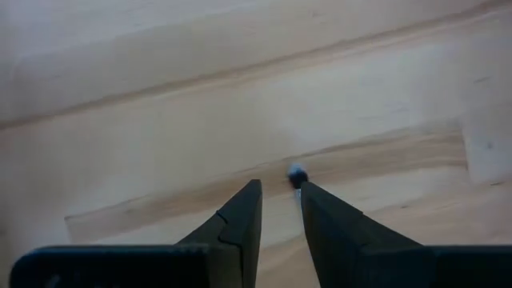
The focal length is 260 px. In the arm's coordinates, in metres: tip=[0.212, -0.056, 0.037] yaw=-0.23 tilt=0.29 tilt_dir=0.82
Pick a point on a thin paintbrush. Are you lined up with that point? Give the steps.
Thin paintbrush: pixel (298, 174)
Going straight down, the gripper lands at: (266, 173)
Error right in the picture: about 0.019 m
Error up in the picture: about -0.001 m
Picture right, in the arm's axes = (cos(yaw), sin(yaw)) = (cos(-0.23), sin(-0.23)) = (0.974, -0.228)
Picture up, in the arm's axes = (-sin(yaw), cos(yaw)) = (0.228, 0.974)
Move = error right * picture right + error up * picture up = 0.019 * (0.974, -0.228) + (-0.001) * (0.228, 0.974) = (0.018, -0.005) m
Goal = tip + move = (0.212, -0.056) + (0.018, -0.005) = (0.230, -0.061) m
Distance to move = sqrt(0.018^2 + (-0.005)^2) = 0.019 m
Lined up (within 0.02 m)? 0.019 < 0.02, so yes
